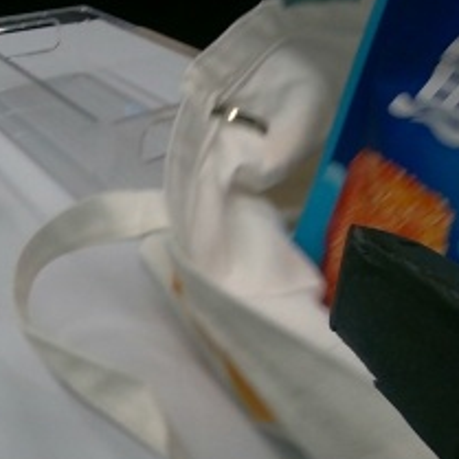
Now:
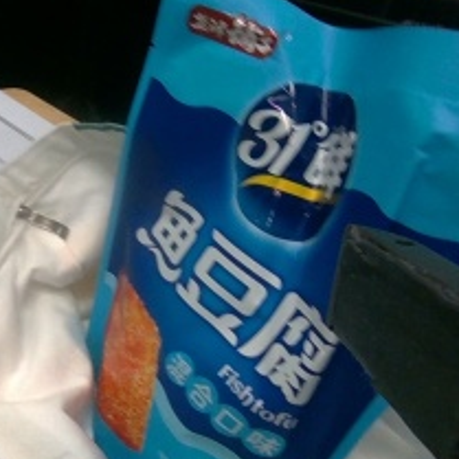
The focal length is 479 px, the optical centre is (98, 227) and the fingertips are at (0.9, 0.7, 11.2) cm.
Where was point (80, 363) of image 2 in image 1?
[303, 265]
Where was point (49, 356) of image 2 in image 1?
[269, 257]
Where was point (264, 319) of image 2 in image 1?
out of view
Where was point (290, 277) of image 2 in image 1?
out of view
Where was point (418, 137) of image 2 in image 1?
out of view
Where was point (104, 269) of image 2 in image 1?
[325, 161]
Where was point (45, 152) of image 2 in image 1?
[243, 38]
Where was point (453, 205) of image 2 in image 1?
out of view
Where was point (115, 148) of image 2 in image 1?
[327, 27]
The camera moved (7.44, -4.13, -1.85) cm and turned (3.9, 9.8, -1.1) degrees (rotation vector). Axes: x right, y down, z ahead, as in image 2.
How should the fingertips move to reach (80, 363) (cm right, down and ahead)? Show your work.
Match in image 1: (303, 265)
Lens distortion: small
With the camera's turn undone = (303, 265) rotated by (-3.9, -9.8, 1.1) degrees = (212, 298)
Parallax in x = 212 - 80 = 132 px
Pixels from centre = 212 - 98 = 114 px
Depth = (focal length * move right - pixels from centre * move ahead) / parallax = (479 * 7.44 - 114 * (-1.85)) / 132 = (3563.76 - (-210.9)) / 132 = 3774.66 / 132 = 28.6 cm
Right of the camera = (x - centre x) * depth / focal length = (80 - 98) * 28.6 / 479 = -1.1 cm
Down from the camera = (y - centre y) * depth / focal length = (363 - 227) * 28.6 / 479 = 8.1 cm
From the fingertips = (right, down, depth) - fingertips = (-1.1, 8.1, 28.6) - (0.9, 0.7, 11.2) = (-2.0, 7.4, 17.4) cm
Would closing now pinch that exact spot? no
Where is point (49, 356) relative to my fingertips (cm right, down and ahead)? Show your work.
Match in image 1: (269, 257)
Lens distortion: small
With the camera's turn undone = (269, 257) rotated by (-3.9, -9.8, 1.1) degrees = (181, 290)
Parallax in x = 181 - 49 = 132 px
Pixels from centre = 181 - 98 = 83 px
Depth = (focal length * move right - pixels from centre * move ahead) / parallax = (479 * 7.44 - 83 * (-1.85)) / 132 = (3563.76 - (-153.55)) / 132 = 3717.31 / 132 = 28.2 cm
Right of the camera = (x - centre x) * depth / focal length = (49 - 98) * 28.2 / 479 = -2.9 cm
Down from the camera = (y - centre y) * depth / focal length = (356 - 227) * 28.2 / 479 = 7.6 cm
From the fingertips = (right, down, depth) - fingertips = (-2.9, 7.6, 28.2) - (0.9, 0.7, 11.2) = (-3.8, 6.9, 17.0) cm
Would closing now pinch that exact spot? no
